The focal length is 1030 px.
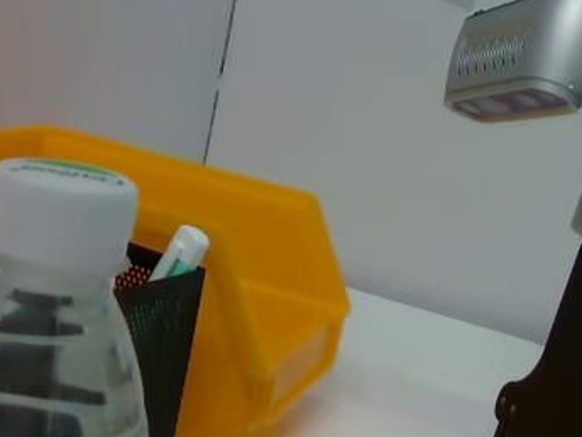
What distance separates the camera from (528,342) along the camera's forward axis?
0.835 meters

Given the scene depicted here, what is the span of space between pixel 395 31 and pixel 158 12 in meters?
0.205

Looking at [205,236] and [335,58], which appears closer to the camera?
[205,236]

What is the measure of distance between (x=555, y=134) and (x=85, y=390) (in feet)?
2.211

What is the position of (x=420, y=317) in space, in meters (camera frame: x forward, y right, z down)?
(0.848, 0.106, 0.081)

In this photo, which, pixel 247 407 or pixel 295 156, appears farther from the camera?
pixel 295 156

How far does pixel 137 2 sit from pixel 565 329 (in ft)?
1.471

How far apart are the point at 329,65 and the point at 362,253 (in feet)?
0.552

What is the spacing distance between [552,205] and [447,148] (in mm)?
99

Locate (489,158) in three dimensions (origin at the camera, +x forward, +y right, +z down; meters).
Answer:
(0.858, 0.167, -0.050)

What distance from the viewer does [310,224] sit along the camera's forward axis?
595mm

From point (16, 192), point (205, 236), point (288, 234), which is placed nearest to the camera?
point (16, 192)

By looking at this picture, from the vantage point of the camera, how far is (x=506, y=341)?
82.8 cm

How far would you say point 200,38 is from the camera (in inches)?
34.32

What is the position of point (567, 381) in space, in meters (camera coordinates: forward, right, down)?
(0.431, 0.115, 0.068)

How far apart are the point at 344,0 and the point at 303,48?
0.055m

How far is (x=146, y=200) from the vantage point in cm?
62.3

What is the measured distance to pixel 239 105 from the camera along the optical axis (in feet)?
3.038

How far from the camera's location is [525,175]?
0.850 metres

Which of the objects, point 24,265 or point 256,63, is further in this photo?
point 256,63

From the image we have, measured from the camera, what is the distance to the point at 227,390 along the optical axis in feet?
1.597

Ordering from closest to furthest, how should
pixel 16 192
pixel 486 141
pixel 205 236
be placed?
1. pixel 16 192
2. pixel 205 236
3. pixel 486 141

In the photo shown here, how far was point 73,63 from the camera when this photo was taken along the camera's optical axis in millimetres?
708
